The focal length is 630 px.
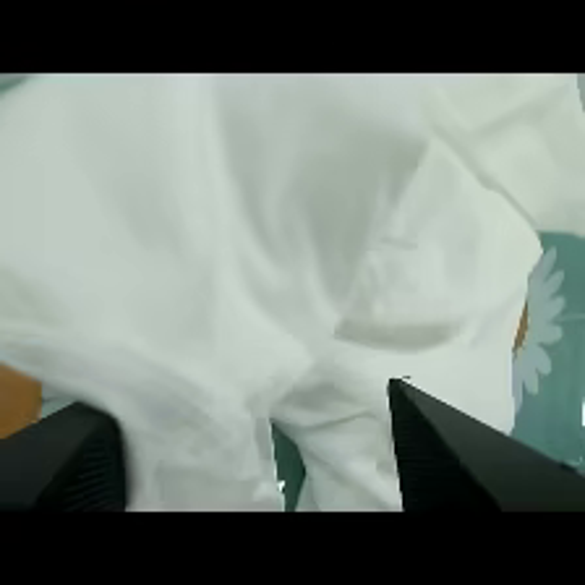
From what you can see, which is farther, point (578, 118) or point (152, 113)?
point (578, 118)

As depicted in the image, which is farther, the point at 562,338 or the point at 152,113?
the point at 562,338

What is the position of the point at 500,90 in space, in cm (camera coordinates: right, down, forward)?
(13.4, -12.6, 37.1)

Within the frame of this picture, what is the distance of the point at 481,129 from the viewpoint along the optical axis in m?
0.37

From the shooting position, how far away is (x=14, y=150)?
228mm

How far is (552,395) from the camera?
44.9cm

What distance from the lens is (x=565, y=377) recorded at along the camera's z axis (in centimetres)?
45.5

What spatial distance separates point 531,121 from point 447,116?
0.256 feet

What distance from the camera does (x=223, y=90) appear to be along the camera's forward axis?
0.27 meters

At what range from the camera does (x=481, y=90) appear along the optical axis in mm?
363

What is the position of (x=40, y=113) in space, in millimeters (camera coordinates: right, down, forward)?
(-86, -70, 232)

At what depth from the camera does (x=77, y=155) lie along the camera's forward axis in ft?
0.79

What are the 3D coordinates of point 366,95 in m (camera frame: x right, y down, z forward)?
(0.046, -0.102, 0.309)

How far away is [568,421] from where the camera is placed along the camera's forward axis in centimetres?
46.5

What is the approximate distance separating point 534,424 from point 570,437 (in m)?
0.05

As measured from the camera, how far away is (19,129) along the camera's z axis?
22.8cm

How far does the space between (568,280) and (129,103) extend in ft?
1.09

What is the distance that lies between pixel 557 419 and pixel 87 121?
38.5cm

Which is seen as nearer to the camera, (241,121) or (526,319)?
(241,121)

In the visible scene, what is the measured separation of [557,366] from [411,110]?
0.23 m
